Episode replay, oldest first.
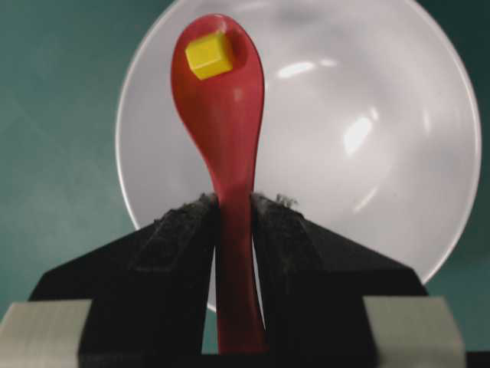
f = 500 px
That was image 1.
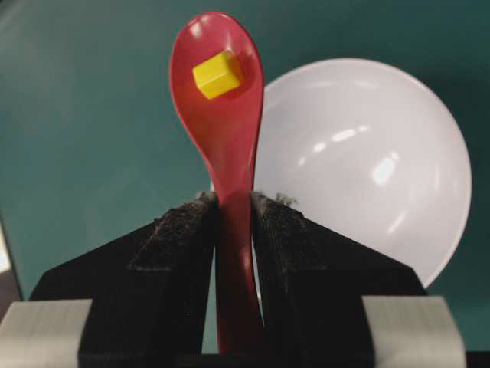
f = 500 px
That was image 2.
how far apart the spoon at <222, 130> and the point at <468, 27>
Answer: 23.4 centimetres
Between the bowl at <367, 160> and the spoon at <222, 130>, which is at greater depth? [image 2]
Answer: the bowl
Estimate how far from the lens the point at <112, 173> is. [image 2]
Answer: 45.2 centimetres
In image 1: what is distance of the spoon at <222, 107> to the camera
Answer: 17.3 centimetres
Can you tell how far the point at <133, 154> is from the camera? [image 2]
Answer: 44.5 centimetres
